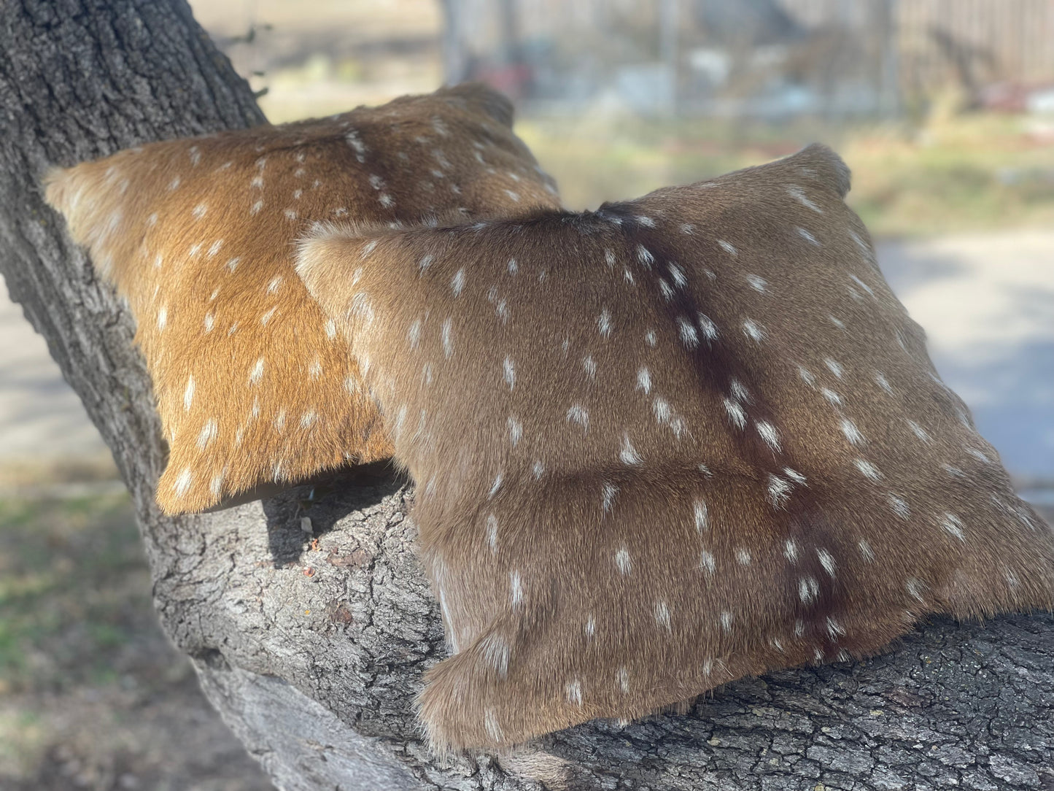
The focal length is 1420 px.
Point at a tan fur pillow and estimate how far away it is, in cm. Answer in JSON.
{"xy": [249, 284], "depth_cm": 138.5}
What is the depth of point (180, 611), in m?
1.464
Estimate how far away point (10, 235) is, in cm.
149.8
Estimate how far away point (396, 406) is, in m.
1.351
